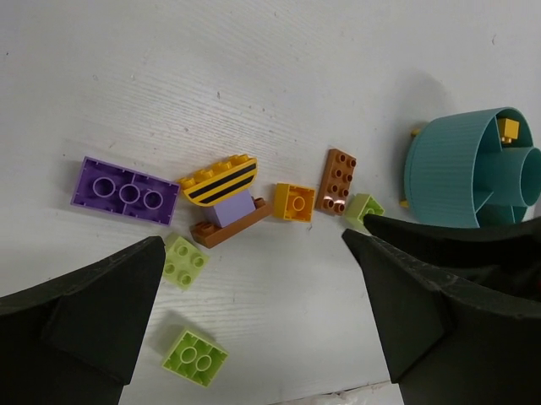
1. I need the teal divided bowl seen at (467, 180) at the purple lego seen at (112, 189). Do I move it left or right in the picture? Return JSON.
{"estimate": "left"}
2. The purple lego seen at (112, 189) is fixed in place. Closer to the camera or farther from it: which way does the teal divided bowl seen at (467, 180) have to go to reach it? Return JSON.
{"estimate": "closer"}
